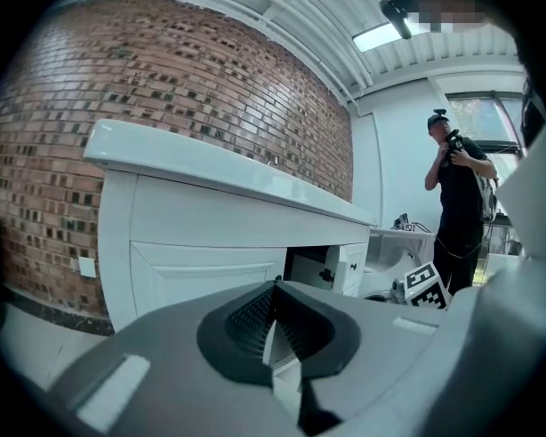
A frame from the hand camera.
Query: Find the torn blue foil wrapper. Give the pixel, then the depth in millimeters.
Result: I'd need a view that shows the torn blue foil wrapper, and this one doesn't.
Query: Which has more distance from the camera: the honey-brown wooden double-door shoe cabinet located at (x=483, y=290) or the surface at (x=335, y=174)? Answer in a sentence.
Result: I can't answer that: there isn't a honey-brown wooden double-door shoe cabinet in the photo.
